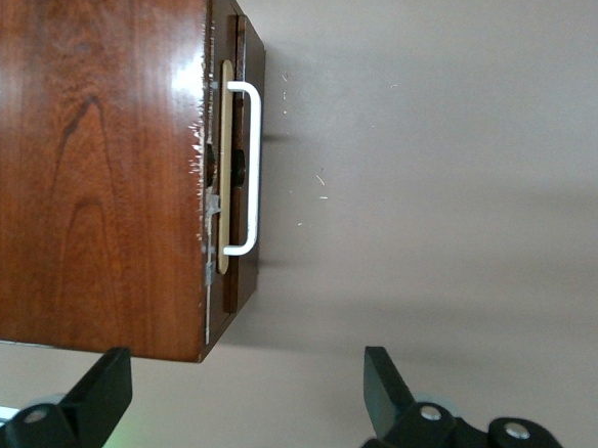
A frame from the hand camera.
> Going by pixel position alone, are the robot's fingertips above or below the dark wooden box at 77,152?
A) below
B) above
A
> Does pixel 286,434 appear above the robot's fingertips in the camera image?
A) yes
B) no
B
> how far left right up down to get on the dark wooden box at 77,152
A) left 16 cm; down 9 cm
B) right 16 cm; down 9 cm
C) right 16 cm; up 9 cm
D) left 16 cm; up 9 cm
D
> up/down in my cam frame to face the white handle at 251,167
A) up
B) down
A
